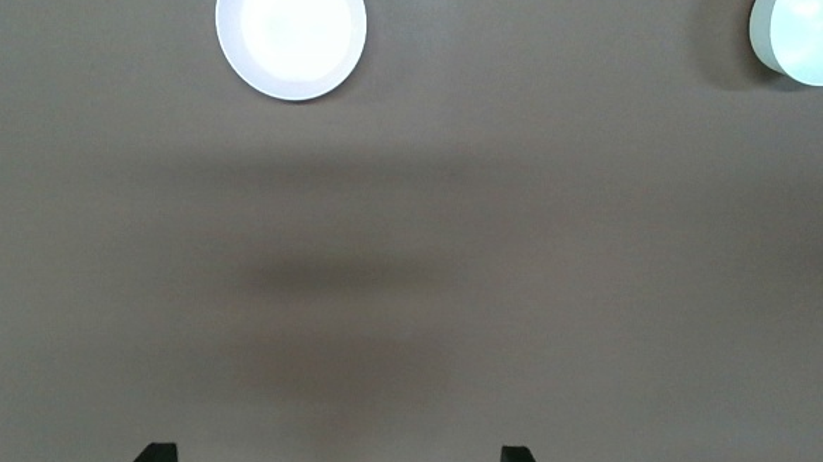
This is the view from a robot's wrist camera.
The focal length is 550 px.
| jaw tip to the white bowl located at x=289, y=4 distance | 41 cm |
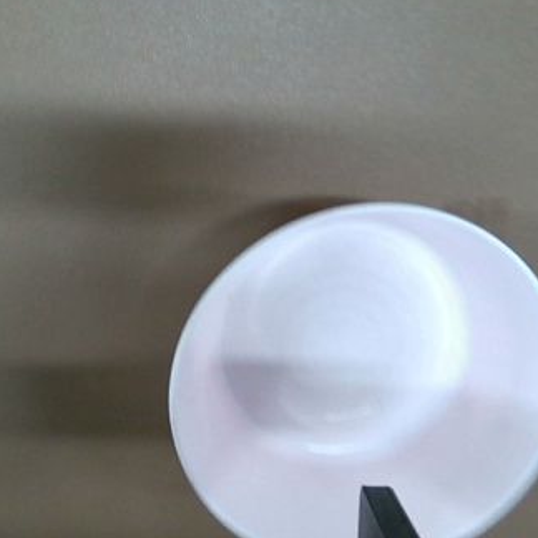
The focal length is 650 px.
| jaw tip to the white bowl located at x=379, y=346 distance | 11 cm |
